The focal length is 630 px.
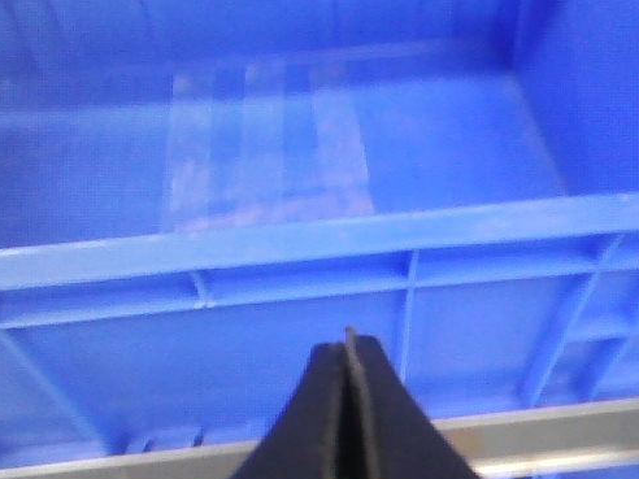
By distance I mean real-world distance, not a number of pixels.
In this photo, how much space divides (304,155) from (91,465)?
23.4 cm

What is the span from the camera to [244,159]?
0.432 metres

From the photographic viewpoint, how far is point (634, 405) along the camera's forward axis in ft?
0.881

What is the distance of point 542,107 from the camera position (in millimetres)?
419

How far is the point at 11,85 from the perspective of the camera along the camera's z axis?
1.591 ft

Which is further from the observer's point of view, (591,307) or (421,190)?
(421,190)

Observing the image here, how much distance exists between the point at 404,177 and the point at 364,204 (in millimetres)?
35

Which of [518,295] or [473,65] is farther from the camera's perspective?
[473,65]

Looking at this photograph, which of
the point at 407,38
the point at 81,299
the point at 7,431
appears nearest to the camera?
the point at 81,299

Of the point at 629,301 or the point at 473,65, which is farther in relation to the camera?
the point at 473,65

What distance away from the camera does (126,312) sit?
20.4 cm

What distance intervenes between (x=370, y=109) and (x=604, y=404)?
10.17 inches

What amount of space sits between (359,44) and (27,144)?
9.80 inches

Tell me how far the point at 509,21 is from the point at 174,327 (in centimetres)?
35.9

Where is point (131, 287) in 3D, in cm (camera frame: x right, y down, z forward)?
(-5.8, 1.5, 20.1)

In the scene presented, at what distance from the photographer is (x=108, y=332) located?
221 mm

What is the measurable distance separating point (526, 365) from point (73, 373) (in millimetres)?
181

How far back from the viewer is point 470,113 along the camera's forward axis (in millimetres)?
447

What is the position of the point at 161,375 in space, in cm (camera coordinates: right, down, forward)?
(-6.1, 5.3, 25.2)

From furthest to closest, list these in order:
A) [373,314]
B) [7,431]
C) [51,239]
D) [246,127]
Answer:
[246,127]
[51,239]
[7,431]
[373,314]

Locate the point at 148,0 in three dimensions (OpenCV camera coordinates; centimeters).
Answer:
(-11.9, -16.6, 44.5)

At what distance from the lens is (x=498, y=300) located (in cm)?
22.4

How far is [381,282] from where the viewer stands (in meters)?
0.203
